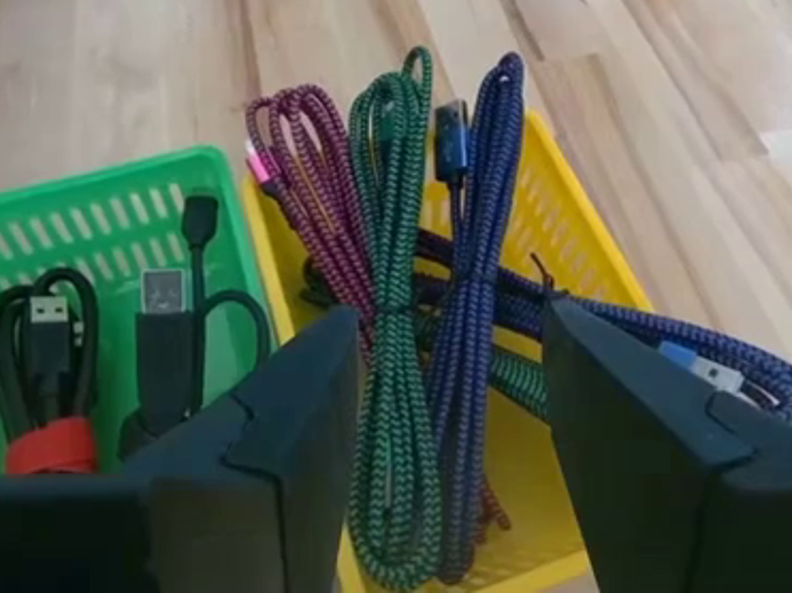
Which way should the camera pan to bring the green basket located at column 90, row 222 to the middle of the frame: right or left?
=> left
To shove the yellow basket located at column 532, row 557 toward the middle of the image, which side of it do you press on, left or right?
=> right
